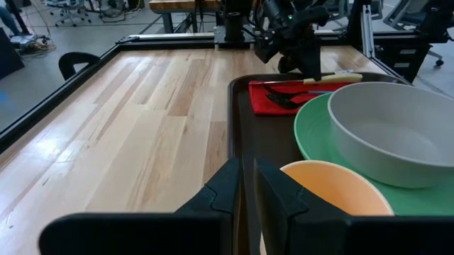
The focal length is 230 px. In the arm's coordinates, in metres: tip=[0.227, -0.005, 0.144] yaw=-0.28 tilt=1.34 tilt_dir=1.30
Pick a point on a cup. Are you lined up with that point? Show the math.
Cup: at (333, 188)
Spot straight below the gripper: below the picture
Error right in the picture ≈ 0.075 m
Error up in the picture ≈ 0.053 m
Picture right, in the arm's axes = (cos(yaw), sin(yaw)) = (cos(-0.28), sin(-0.28)) = (0.961, -0.276)
Picture up, in the arm's axes = (-sin(yaw), cos(yaw)) = (0.276, 0.961)
Move = error right · picture right + error up · picture up = 0.075 · (0.961, -0.276) + 0.053 · (0.276, 0.961) = (0.087, 0.030) m
New position = tip + move = (0.227, -0.005) + (0.087, 0.030) = (0.314, 0.025) m
Length of the move = √(0.087² + 0.030²) = 0.092 m
Lined up (within 0.02 m)? 0.092 ≥ 0.02, so no
